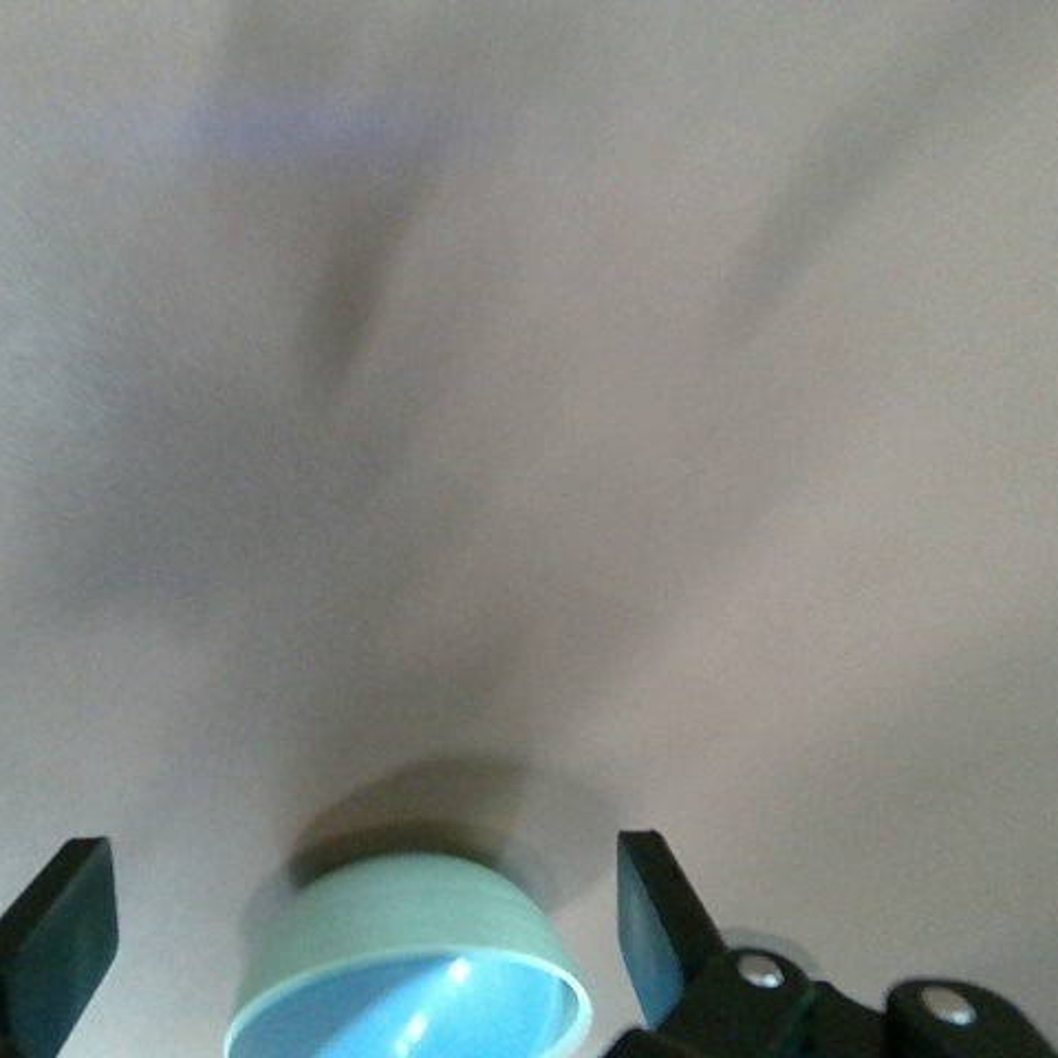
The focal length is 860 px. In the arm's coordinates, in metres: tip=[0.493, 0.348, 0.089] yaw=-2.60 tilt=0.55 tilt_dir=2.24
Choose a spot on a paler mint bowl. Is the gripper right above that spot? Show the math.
Paler mint bowl: pixel (360, 953)
Where the gripper would land: (355, 526)
Offset right in the picture: about -0.008 m
Offset up in the picture: about -0.140 m
Picture right, in the arm's axes = (cos(yaw), sin(yaw)) = (cos(-2.60), sin(-2.60)) = (-0.857, -0.516)
Picture up, in the arm's axes = (-sin(yaw), cos(yaw)) = (0.516, -0.857)
Move = offset right * picture right + offset up * picture up = -0.008 * (-0.857, -0.516) + (-0.140) * (0.516, -0.857) = (-0.065, 0.124) m
Goal = tip + move = (0.493, 0.348) + (-0.065, 0.124) = (0.428, 0.472) m
Length of the move = sqrt((-0.065)^2 + 0.124^2) = 0.140 m
Lined up (within 0.02 m)? 0.140 >= 0.02, so no
